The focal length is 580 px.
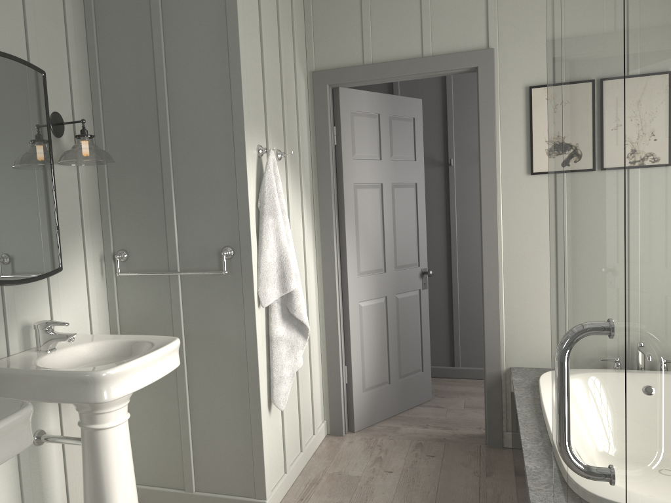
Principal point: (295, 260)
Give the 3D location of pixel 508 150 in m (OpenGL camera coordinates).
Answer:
(1.15, 0.59, -3.12)

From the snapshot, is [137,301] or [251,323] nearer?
[251,323]

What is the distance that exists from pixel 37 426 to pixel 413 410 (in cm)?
246

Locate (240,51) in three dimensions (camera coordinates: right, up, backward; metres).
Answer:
(-0.23, 0.89, -2.46)

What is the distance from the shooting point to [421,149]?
13.0 ft

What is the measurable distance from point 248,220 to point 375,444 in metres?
1.68

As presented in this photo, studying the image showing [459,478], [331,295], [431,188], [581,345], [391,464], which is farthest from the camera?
[431,188]

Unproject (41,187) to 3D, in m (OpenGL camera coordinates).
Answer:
(-1.03, 0.30, -2.36)

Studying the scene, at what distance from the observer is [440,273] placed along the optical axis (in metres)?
4.57

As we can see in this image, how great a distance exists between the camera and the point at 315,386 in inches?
135

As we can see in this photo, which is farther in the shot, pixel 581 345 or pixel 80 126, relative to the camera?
pixel 80 126

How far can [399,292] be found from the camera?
3836 mm

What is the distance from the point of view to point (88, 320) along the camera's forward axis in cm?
264

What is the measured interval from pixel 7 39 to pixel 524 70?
97.0 inches

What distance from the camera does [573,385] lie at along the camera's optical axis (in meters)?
1.17

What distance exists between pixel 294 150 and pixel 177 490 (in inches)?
71.8

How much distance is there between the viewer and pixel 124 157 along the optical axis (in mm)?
2685

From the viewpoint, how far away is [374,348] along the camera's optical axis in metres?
3.69

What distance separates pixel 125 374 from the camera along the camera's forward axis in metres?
1.97

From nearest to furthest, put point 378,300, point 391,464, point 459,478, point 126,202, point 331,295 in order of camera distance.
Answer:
point 126,202, point 459,478, point 391,464, point 331,295, point 378,300

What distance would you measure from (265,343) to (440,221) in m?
2.36

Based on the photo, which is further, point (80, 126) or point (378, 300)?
point (378, 300)

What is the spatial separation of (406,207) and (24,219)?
242 centimetres
